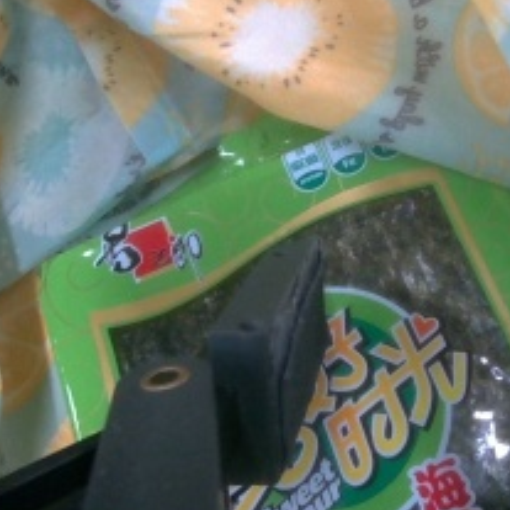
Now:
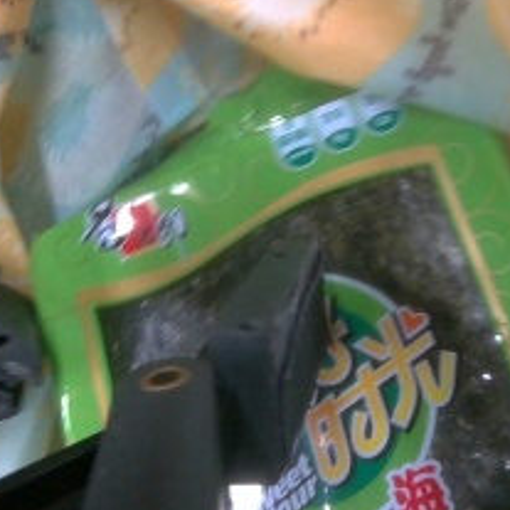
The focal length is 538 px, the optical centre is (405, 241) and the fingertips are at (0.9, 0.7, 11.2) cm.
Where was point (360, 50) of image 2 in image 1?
[340, 99]
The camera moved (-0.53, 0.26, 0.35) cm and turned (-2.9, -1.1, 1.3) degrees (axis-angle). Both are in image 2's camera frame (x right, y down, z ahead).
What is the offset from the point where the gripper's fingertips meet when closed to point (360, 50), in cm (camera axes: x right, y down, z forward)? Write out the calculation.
Same point in image 1: (340, 99)
Lens distortion: small
With the camera's turn undone = (340, 99) rotated by (2.9, 1.1, -1.3) degrees = (346, 71)
Shift in y = 71 - 50 = 21 px
Pixels from centre = 71 - 241 = -170 px
Depth = (focal length · move down - pixels from centre · move ahead) / shift = (538 · 0.26 - (-170) · 0.35) / 21 = (139.88 - (-59.5)) / 21 = 199.38 / 21 = 9.5 cm
Right of the camera = (x - centre x) · depth / focal length = (360 - 405) · 9.5 / 538 = -0.8 cm
Down from the camera = (y - centre y) · depth / focal length = (50 - 241) · 9.5 / 538 = -3.4 cm
From the fingertips = (right, down, depth) - fingertips = (-0.8, -3.4, 9.5) - (0.9, 0.7, 11.2) = (-1.7, -4.1, -1.7) cm
Is that point where the fingertips would close? no
